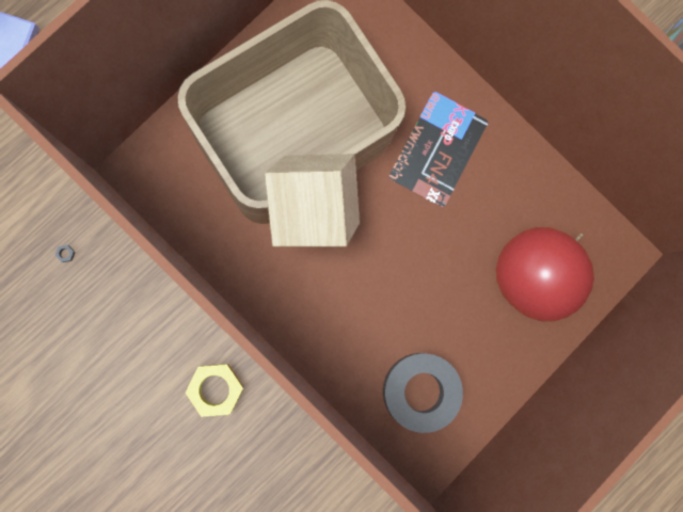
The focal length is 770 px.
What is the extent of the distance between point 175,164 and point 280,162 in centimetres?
12.8

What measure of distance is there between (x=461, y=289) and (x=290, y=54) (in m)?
0.241

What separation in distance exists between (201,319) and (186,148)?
0.143 m

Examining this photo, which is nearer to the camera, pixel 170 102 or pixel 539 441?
pixel 539 441

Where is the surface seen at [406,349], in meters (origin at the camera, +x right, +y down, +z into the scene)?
(0.053, 0.077, 0.641)

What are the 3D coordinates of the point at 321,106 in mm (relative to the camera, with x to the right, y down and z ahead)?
(-17, -127, 653)

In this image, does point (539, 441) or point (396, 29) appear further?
point (396, 29)

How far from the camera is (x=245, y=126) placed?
0.648 meters

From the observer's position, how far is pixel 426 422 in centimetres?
61.7

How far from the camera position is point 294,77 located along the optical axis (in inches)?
25.76

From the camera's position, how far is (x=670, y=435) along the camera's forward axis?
0.651 metres

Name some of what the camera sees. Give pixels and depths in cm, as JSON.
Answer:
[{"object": "bin", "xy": [291, 101], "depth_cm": 65.2}, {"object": "block", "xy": [313, 200], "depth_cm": 52.9}, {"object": "card", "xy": [439, 149], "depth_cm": 65.9}]

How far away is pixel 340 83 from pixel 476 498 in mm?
350

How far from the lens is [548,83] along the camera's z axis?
1.933ft

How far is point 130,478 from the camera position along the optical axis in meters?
0.620

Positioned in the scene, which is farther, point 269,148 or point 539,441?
point 269,148

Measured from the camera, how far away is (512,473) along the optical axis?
542 mm

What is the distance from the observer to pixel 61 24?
429 millimetres
